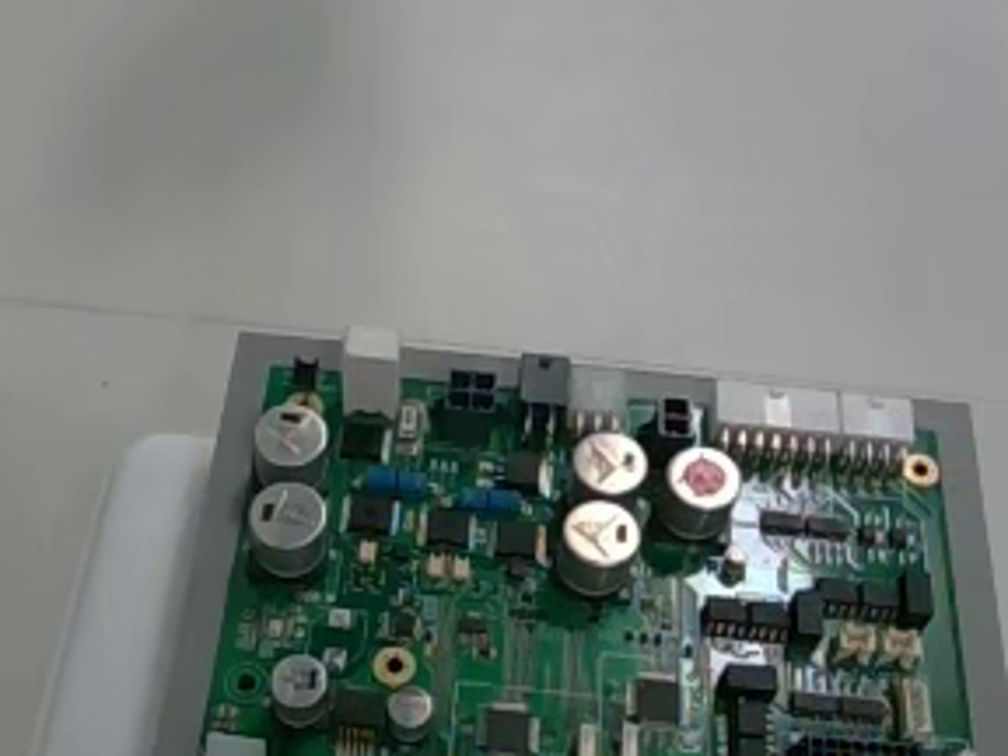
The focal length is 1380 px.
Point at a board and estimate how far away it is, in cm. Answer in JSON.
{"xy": [747, 743], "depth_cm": 30.4}
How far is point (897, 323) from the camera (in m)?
0.564
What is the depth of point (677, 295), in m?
0.567
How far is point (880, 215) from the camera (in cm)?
59.7
